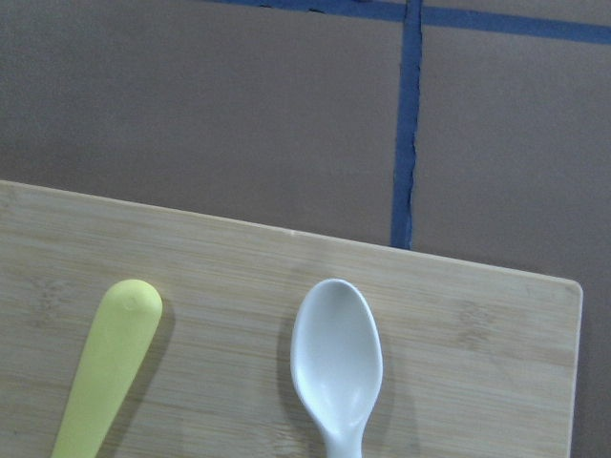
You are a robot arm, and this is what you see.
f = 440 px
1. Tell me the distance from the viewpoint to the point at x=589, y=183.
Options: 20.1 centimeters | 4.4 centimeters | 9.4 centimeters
20.1 centimeters
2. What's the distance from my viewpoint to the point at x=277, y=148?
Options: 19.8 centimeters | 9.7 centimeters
19.8 centimeters
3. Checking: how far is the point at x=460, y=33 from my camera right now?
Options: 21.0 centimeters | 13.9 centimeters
21.0 centimeters
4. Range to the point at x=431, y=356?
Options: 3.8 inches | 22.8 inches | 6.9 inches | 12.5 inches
6.9 inches
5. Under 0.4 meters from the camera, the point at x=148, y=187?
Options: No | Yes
Yes
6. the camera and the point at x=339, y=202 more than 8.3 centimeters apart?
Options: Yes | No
Yes
